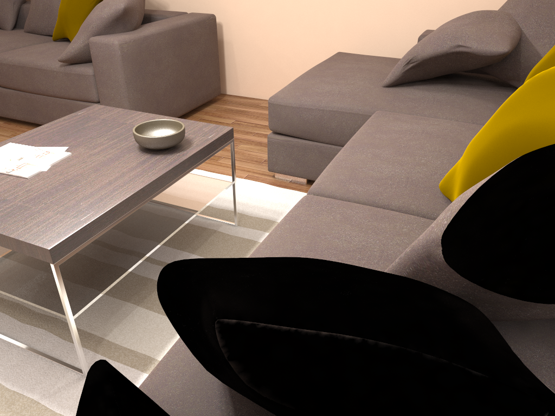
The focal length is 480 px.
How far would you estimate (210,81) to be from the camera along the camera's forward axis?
4.18 metres

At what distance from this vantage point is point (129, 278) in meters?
2.18

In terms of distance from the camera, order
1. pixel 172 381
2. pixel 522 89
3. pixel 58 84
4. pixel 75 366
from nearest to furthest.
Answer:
1. pixel 172 381
2. pixel 522 89
3. pixel 75 366
4. pixel 58 84

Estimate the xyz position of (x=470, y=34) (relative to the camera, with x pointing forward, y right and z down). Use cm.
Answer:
(244, 98, -88)

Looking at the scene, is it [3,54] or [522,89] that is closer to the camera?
[522,89]

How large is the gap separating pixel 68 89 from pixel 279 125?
66.0 inches

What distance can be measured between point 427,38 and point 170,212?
168 cm

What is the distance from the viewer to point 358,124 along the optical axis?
2616mm

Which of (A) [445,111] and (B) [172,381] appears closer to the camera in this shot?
(B) [172,381]

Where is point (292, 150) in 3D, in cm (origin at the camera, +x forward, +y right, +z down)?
(288, 9, -34)

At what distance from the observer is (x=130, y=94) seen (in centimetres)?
331

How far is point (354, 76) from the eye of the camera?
9.68 ft

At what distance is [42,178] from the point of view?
183cm

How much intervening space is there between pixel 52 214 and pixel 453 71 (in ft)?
7.35

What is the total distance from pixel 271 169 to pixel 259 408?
216 centimetres

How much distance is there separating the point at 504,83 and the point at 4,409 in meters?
2.95

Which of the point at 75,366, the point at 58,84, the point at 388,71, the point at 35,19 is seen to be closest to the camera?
the point at 75,366

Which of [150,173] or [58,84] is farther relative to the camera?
[58,84]

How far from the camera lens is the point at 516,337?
3.58 ft

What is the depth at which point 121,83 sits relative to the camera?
3.24m

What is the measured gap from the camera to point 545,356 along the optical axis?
1.05 m

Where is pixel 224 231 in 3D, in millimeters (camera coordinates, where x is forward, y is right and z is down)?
(2513, -279, 123)

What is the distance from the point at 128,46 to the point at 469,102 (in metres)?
2.17
